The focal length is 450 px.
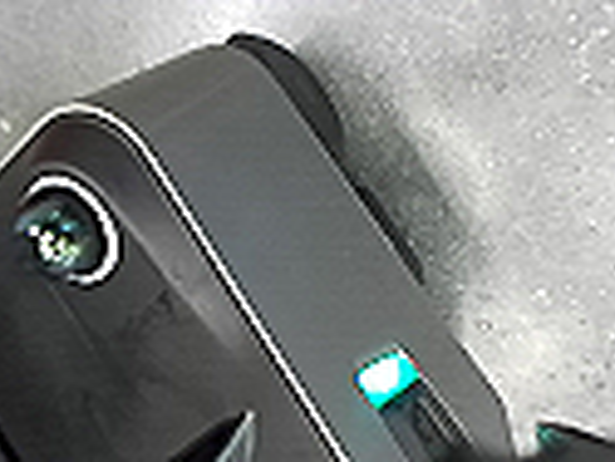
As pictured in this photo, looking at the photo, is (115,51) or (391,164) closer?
(391,164)

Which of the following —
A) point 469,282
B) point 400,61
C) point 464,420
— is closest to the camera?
point 464,420

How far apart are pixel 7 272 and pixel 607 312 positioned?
1.567 ft

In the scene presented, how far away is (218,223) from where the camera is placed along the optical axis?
0.655 feet

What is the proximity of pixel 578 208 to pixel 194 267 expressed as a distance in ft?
1.145

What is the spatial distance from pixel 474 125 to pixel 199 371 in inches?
12.42

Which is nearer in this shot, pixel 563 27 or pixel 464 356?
pixel 464 356

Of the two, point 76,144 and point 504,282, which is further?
point 504,282

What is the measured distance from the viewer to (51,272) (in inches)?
8.05

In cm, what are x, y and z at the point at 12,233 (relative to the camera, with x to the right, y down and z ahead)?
(-15.5, 0.1, 24.4)

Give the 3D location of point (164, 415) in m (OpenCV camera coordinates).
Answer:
(-0.072, 0.094, 0.231)

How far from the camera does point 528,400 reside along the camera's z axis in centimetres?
46.4

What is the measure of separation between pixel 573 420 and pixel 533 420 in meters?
0.039

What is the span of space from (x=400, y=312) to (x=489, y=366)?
267 millimetres

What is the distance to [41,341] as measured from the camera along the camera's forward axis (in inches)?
10.25

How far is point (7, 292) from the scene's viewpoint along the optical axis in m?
0.262

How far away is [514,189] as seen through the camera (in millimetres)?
399

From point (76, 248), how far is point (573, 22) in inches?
15.11

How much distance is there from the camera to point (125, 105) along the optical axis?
203 mm

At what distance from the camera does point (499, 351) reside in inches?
18.00

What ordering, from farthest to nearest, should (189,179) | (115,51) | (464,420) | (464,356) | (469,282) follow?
(115,51) > (469,282) > (464,356) > (464,420) > (189,179)

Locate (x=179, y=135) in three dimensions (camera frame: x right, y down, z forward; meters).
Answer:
(-0.058, -0.044, 0.207)

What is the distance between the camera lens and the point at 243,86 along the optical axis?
0.841ft
